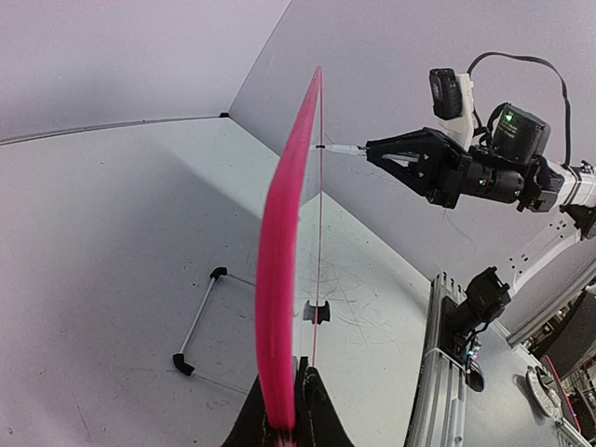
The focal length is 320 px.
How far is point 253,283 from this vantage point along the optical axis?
0.43 m

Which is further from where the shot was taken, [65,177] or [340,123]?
[340,123]

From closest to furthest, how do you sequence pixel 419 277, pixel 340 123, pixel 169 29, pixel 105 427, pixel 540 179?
pixel 105 427, pixel 540 179, pixel 169 29, pixel 419 277, pixel 340 123

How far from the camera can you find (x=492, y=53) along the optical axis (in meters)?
0.56

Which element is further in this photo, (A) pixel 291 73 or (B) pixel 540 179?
(A) pixel 291 73

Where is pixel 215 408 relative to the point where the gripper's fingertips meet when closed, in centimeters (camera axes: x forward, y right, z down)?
(17.3, -7.3, 13.4)

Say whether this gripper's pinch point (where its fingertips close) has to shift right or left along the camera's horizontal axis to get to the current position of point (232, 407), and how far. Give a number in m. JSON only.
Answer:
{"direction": "left", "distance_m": 0.058}

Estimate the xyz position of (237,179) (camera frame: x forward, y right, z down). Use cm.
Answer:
(62.2, -10.5, -7.6)

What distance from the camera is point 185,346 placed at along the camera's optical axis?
0.995 feet

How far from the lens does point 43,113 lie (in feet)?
1.36

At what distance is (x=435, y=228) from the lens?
28.95 inches

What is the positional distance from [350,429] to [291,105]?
2.459ft

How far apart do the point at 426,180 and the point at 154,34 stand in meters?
0.54

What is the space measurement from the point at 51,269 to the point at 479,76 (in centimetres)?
84.6

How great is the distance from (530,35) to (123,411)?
95.1 centimetres

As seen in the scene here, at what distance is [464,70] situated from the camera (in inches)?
23.68

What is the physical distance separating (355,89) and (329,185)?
0.26m

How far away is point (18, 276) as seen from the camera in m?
0.24

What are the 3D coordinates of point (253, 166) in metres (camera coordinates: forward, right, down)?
(0.704, -0.081, -0.116)

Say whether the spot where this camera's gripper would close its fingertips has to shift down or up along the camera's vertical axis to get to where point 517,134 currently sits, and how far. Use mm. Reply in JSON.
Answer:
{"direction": "up", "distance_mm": 144}

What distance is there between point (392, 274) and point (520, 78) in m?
0.55

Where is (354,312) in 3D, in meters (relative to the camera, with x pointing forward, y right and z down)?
(0.497, 0.105, 0.155)

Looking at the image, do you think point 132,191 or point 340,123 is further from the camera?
point 340,123

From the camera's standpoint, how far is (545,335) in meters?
0.87

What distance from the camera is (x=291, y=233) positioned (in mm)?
58

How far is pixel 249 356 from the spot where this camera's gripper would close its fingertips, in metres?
0.27

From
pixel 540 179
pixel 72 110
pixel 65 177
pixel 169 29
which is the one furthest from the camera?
pixel 169 29
